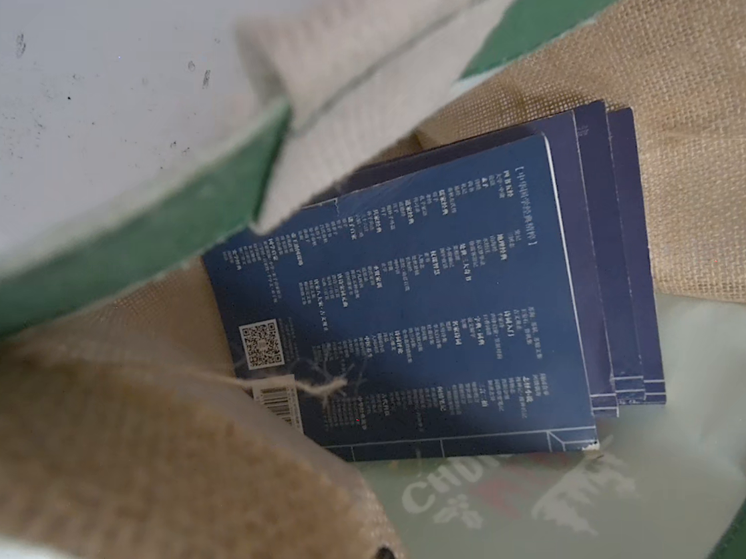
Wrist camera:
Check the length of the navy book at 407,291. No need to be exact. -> 18 centimeters
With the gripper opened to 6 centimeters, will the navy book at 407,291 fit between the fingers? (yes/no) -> no
